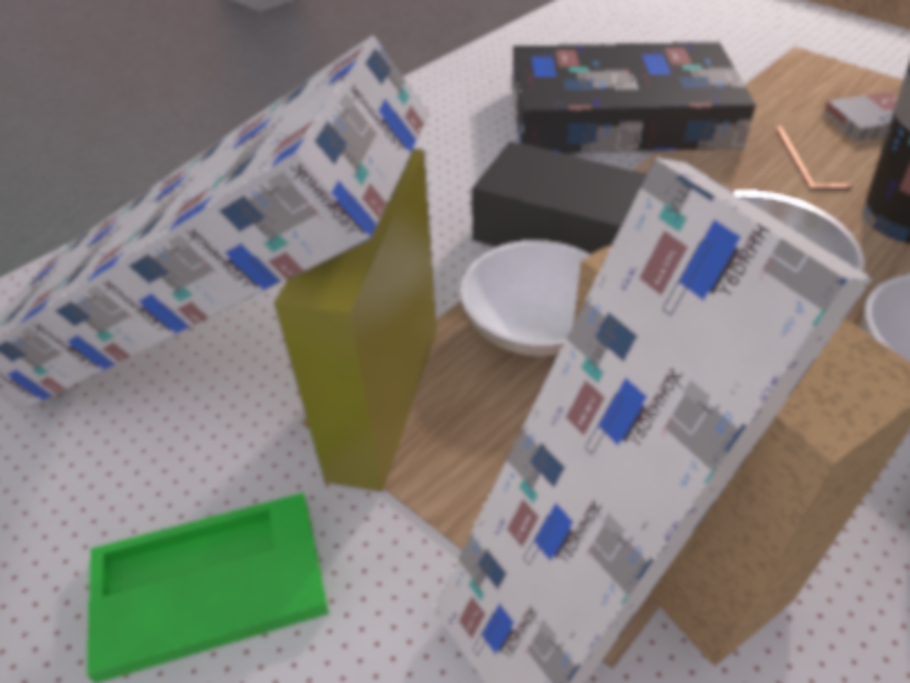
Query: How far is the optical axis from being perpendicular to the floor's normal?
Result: 45 deg.
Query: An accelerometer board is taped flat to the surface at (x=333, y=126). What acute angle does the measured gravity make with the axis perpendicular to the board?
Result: 55 deg.
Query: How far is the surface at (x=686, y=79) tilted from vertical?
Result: 90 deg.
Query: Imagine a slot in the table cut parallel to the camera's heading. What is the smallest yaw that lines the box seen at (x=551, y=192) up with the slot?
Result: 62 deg.
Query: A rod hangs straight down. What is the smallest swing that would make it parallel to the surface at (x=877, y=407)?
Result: 90 deg.
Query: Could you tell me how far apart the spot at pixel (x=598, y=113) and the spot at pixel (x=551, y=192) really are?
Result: 12 centimeters.
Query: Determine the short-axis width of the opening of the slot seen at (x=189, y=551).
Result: 2 centimeters.
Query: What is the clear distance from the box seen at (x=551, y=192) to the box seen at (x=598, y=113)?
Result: 5 centimeters.
